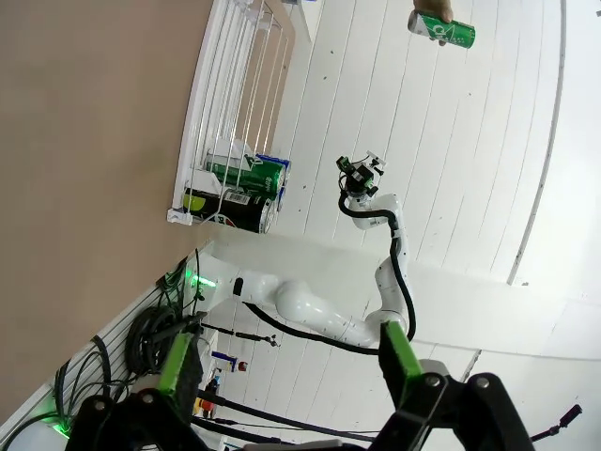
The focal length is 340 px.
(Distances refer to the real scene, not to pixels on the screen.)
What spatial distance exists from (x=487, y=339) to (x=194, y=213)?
2505 millimetres

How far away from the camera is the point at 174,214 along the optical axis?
1.609ft

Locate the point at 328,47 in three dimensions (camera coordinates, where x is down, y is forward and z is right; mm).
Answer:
(-1136, 1921, 181)

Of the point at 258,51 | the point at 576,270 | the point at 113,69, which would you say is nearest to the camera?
the point at 113,69

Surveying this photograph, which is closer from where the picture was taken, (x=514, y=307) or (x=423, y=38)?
(x=423, y=38)

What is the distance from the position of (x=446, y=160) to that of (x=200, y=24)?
1.94 m

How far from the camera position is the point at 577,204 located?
193.9 centimetres

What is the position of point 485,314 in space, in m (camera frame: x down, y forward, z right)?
(0.620, 2.183, 1.356)

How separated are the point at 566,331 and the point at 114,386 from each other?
3132 millimetres

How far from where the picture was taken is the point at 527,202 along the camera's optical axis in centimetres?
201.9

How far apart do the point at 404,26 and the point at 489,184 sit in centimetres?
117.1

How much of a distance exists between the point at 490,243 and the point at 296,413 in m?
2.04

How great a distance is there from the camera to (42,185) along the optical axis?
0.22m

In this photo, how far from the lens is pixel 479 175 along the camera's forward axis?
200.8 cm

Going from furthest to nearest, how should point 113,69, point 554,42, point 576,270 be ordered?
1. point 576,270
2. point 554,42
3. point 113,69

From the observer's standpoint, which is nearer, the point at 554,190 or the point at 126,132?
the point at 126,132

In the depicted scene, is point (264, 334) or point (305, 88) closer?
point (305, 88)

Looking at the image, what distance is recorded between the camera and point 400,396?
0.389ft

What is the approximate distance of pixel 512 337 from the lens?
2210mm

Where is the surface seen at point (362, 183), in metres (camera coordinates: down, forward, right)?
(-0.139, 1.025, 0.195)

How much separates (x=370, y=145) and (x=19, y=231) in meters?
2.02

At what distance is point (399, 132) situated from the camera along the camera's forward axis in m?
2.00

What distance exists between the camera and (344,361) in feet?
7.88
